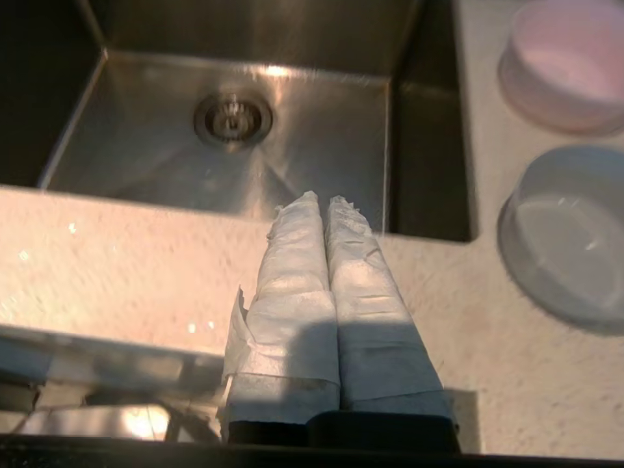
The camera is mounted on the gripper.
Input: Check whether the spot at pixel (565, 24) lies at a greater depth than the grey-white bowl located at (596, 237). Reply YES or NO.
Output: YES
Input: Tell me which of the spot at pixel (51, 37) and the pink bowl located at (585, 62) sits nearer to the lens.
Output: The pink bowl located at (585, 62)
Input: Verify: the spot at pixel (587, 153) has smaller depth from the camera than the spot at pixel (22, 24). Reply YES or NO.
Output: YES
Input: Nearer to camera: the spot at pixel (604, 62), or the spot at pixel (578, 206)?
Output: The spot at pixel (578, 206)
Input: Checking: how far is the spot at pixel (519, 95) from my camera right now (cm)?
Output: Approx. 36.0 cm
